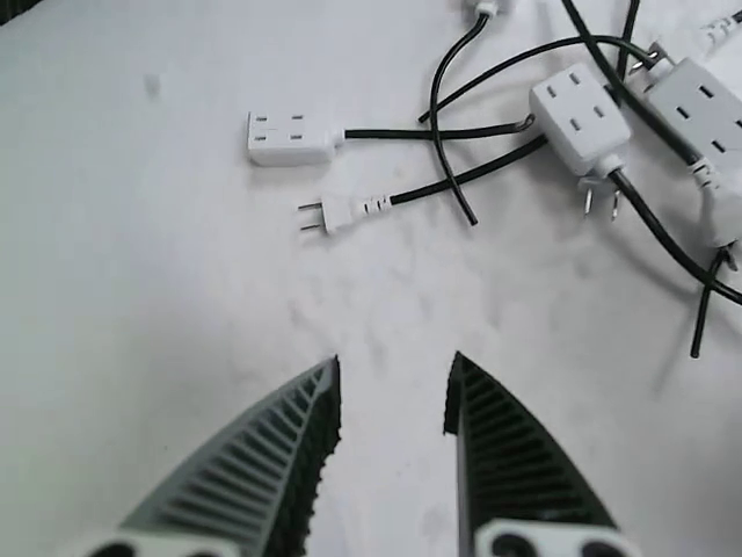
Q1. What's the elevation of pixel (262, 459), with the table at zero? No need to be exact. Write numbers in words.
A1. seven inches

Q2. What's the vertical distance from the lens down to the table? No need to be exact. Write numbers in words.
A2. eleven inches

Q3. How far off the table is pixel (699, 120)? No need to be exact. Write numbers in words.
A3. one inch

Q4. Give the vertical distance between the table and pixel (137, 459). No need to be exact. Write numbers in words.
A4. zero inches

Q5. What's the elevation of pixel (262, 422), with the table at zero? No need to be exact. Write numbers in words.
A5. seven inches

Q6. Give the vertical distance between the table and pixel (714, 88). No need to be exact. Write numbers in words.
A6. one inch

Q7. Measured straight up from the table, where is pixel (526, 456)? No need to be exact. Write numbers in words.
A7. seven inches

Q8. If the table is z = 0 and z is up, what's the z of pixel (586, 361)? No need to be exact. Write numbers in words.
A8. zero inches

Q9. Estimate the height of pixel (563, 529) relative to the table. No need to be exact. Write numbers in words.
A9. seven inches

